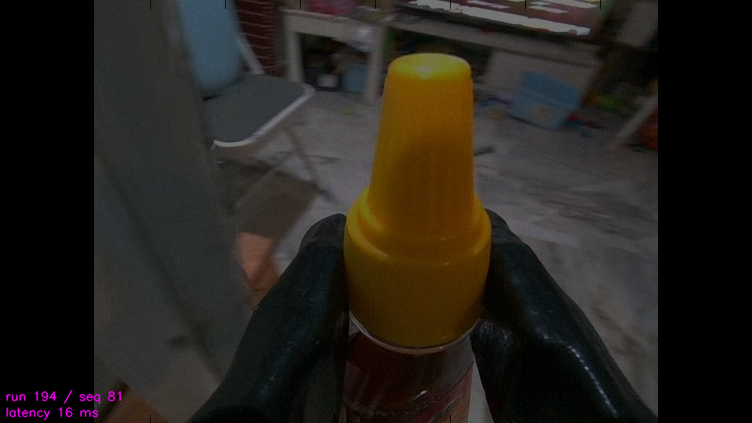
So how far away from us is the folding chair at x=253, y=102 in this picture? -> 95.1 cm
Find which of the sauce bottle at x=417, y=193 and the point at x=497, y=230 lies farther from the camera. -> The point at x=497, y=230
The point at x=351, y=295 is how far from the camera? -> 7.2 cm
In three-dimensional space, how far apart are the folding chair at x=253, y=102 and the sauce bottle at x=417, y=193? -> 98.9 cm
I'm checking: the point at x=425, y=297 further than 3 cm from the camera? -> Yes
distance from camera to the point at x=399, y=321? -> 6.8 cm
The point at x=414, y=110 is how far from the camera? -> 5.8 cm
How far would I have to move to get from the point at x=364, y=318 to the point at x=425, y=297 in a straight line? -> 1.5 cm
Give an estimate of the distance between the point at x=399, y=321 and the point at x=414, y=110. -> 3.9 cm
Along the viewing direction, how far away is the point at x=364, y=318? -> 7.2 cm
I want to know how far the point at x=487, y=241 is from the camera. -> 6.7 cm
